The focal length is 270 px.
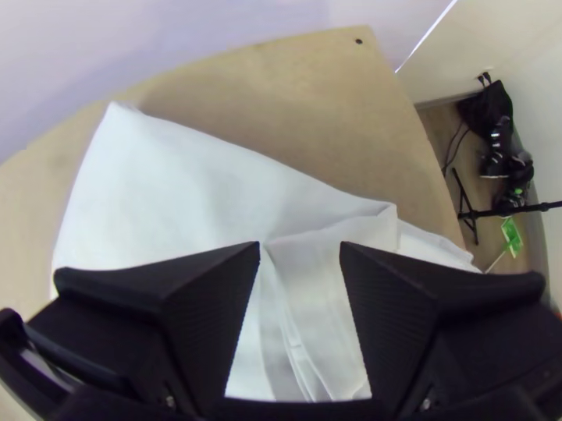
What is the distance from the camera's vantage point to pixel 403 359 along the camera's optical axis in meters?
0.052

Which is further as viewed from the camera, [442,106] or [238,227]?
[442,106]

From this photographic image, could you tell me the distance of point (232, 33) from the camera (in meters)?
0.304

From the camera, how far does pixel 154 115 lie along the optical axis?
18.6cm

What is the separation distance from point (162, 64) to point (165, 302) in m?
0.380

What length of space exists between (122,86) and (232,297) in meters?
0.385

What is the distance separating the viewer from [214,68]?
0.190 metres

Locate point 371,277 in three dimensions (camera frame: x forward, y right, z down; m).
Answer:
(0.073, 0.026, 0.020)

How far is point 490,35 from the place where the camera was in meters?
0.448

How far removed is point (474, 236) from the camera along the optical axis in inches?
42.85

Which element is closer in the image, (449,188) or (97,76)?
(97,76)

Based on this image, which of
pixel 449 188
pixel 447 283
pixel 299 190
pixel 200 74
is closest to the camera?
pixel 447 283

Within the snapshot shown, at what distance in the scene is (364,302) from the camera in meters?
0.080

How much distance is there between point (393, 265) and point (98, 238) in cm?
18.8

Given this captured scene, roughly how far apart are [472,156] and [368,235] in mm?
1387

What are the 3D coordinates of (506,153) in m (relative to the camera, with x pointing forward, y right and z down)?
(1.021, 1.191, -0.262)

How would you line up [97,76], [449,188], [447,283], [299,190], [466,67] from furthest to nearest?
[449,188], [466,67], [97,76], [299,190], [447,283]

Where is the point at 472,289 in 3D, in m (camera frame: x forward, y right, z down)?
(0.042, 0.038, 0.017)

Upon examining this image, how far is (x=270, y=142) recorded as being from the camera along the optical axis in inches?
7.44

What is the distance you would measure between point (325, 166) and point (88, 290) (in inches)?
6.73

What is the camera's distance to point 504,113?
0.974 meters
